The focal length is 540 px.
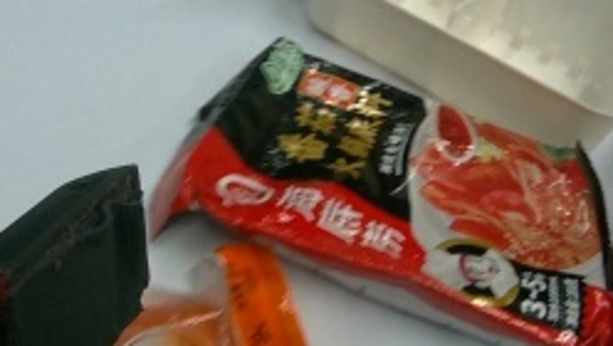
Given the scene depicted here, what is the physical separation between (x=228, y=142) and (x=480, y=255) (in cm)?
12.5

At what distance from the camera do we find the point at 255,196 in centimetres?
23.7

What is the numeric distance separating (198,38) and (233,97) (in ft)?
0.337

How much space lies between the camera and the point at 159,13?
1.190 ft

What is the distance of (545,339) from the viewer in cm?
20.6

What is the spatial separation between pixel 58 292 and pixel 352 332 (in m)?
0.175

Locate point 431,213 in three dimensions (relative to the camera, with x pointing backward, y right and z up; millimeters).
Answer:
(-254, 60, -20)

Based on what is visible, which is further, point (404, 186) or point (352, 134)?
point (352, 134)

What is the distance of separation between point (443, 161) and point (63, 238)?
0.757 feet

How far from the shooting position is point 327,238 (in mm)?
226

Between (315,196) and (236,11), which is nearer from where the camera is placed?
(315,196)

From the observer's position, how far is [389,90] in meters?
0.313

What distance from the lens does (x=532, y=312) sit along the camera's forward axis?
21.1cm

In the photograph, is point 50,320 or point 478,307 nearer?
point 50,320

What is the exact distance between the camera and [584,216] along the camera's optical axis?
0.258 metres

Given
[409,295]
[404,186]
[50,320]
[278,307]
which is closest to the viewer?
[50,320]

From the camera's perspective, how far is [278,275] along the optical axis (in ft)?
0.693

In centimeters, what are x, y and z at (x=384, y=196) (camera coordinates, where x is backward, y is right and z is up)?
(-25.7, 3.7, -1.1)

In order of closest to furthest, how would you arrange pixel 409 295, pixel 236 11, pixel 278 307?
pixel 278 307, pixel 409 295, pixel 236 11

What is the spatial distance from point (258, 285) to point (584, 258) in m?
0.147

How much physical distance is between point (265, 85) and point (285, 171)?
58mm

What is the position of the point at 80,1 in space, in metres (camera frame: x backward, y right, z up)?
(-0.355, -0.147, 0.112)

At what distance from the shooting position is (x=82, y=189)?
3.27 inches
